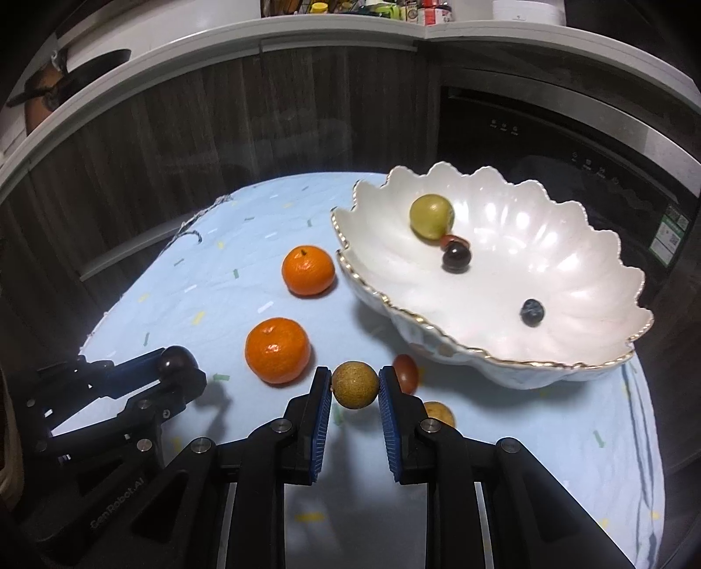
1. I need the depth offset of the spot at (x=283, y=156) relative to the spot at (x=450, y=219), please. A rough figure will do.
about 26cm
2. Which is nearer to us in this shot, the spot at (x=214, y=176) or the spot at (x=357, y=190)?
the spot at (x=357, y=190)
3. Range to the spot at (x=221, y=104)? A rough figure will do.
about 37cm
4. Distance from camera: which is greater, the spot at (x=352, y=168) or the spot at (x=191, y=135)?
the spot at (x=352, y=168)
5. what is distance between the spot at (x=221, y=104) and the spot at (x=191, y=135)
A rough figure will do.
about 9cm
